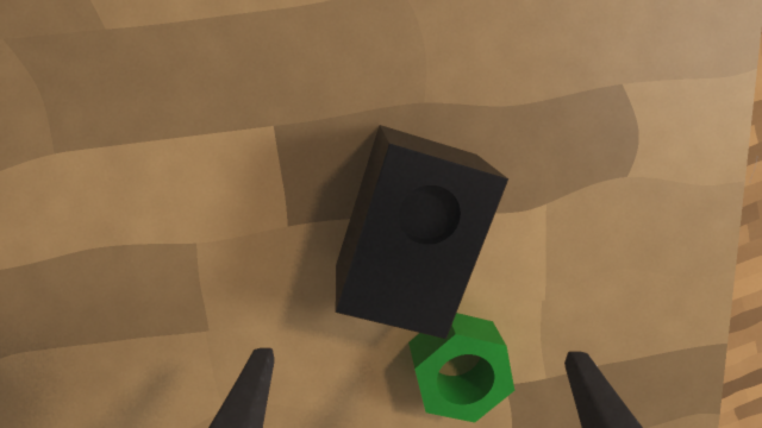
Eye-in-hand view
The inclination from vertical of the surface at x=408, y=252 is 90 deg.
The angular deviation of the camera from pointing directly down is 18 deg.
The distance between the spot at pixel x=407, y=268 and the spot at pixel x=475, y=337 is 5.6 centimetres.
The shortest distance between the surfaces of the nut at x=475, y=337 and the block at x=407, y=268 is 1.3 centimetres.
